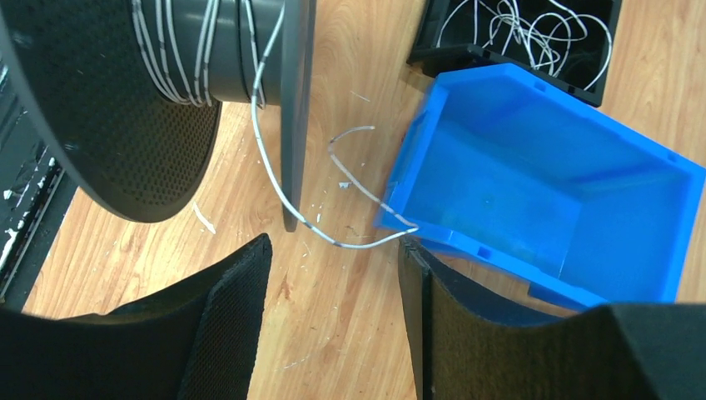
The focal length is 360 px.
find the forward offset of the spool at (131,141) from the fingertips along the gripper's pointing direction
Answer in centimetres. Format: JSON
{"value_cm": 2.1}

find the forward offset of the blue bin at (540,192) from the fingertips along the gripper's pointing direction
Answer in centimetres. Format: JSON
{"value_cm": 18.3}

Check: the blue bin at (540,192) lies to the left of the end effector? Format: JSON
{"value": false}

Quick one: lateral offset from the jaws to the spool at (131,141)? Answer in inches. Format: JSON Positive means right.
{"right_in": -3.0}

